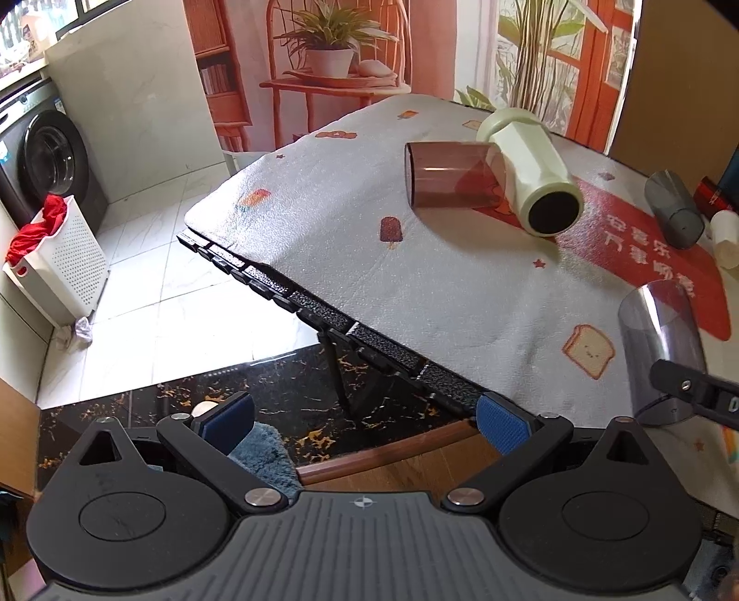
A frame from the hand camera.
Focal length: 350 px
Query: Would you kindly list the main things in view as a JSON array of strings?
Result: ["table with a printed cover", "reddish transparent cup", "grey transparent cups", "pale green bottle-like object", "front-loading washing machine", "white laundry basket", "red cloth", "potted plant", "black gripper"]
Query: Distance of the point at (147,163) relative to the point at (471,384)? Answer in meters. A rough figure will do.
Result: 1.80
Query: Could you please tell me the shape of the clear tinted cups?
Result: Cylindrical
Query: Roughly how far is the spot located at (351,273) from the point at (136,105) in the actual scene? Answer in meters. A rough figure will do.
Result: 1.62
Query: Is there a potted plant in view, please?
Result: Yes, there is.
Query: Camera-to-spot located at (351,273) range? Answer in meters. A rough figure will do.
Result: 0.29
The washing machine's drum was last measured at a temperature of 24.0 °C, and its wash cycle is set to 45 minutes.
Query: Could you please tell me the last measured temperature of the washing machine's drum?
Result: 24.0 °C
